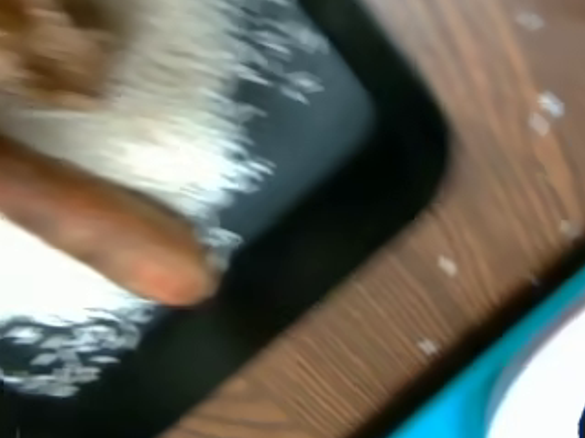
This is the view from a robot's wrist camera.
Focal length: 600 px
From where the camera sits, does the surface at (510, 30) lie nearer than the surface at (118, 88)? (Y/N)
N
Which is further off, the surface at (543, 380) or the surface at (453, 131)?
the surface at (543, 380)
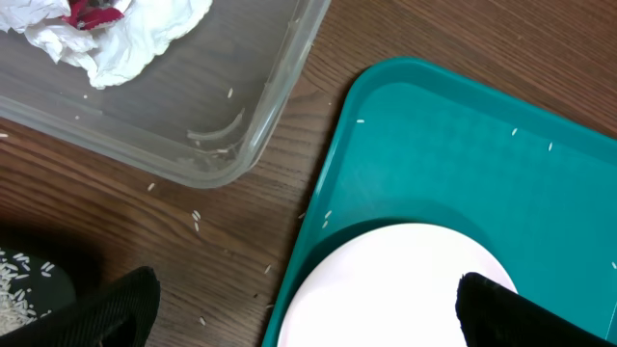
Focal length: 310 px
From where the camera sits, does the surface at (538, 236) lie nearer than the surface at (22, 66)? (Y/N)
N
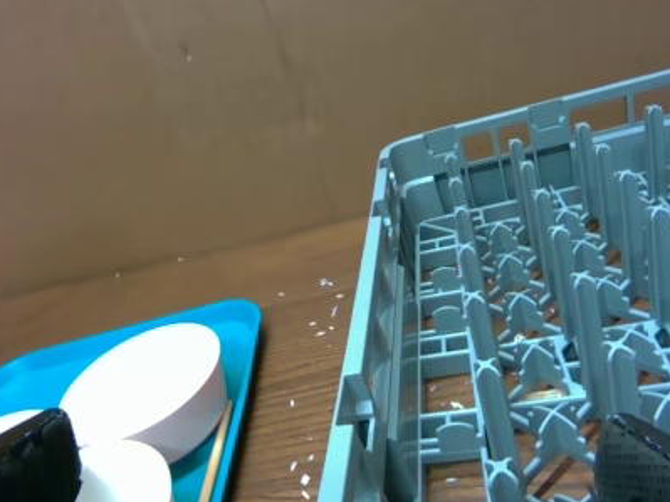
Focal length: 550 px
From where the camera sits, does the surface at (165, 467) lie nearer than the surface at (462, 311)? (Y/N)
Y
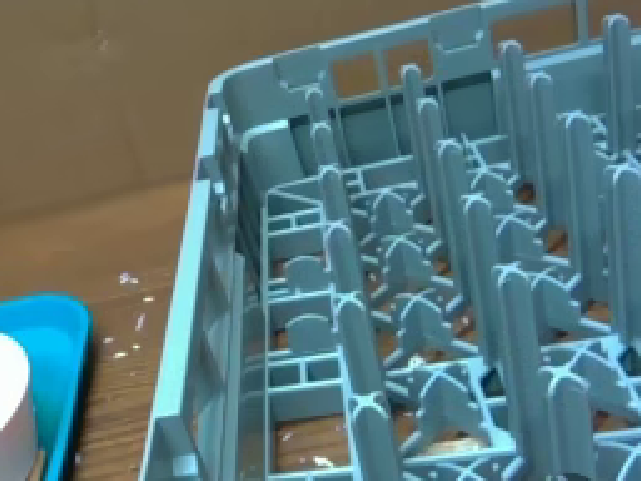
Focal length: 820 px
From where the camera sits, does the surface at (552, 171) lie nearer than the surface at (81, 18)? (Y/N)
Y
